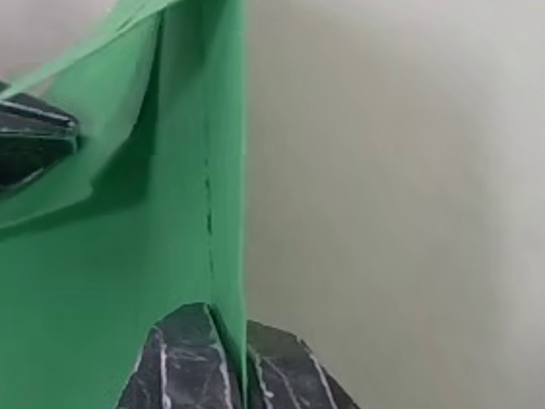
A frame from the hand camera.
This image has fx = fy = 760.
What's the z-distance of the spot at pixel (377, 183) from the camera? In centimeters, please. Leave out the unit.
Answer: 14.7
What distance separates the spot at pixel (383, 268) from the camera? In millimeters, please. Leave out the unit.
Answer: 139
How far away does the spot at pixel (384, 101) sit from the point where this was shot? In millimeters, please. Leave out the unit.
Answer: 155
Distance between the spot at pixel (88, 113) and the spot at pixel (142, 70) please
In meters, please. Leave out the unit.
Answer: 0.014
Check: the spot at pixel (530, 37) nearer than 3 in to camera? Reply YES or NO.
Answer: NO
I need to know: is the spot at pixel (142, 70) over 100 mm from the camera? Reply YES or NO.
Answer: YES
